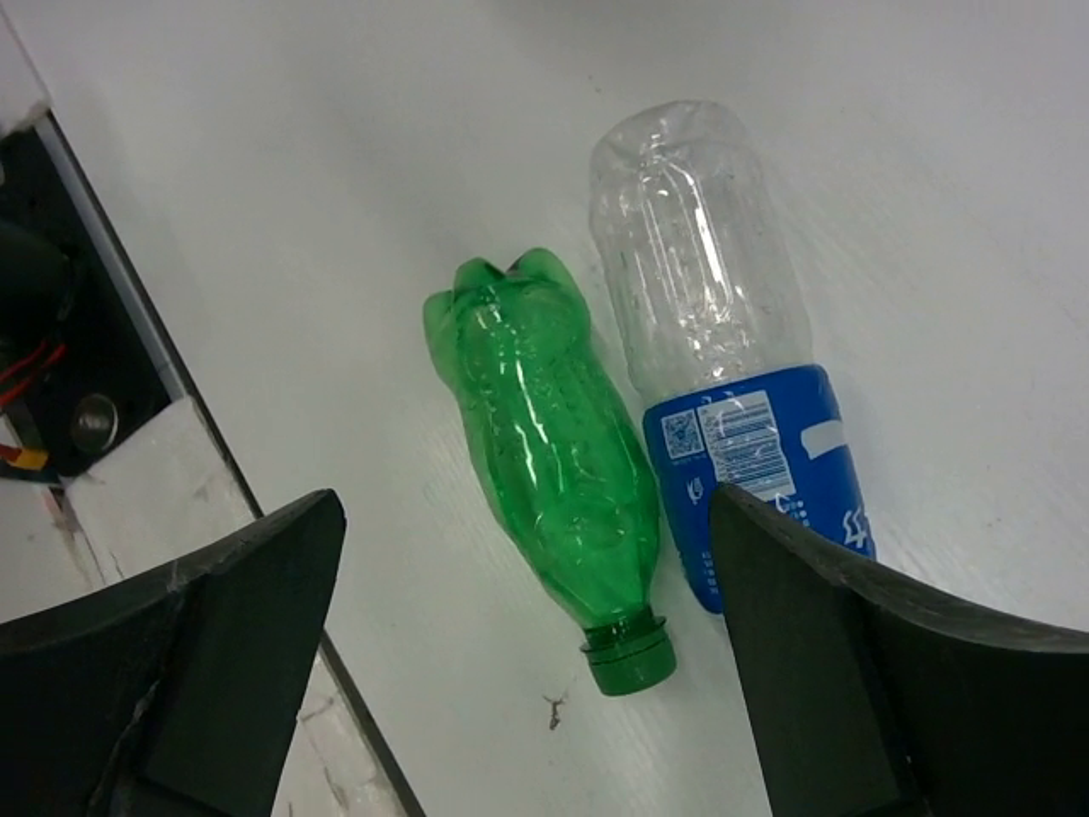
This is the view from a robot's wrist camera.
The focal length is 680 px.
Say which is more distant from the camera: the blue label or the green bottle at column 565, row 475.
(A) the green bottle (B) the blue label
A
I'd like to know the width of the green bottle at column 565, row 475.
(A) 3.8 cm (B) 2.5 cm (C) 1.6 cm (D) 5.8 cm
D
How long is the green bottle at column 565, row 475 physically?
(A) 29.4 cm (B) 53.9 cm (C) 16.0 cm
C
Range to the white-capped bottle at column 742, row 409?
(A) 30.9 cm (B) 47.5 cm (C) 13.1 cm (D) 20.1 cm
D
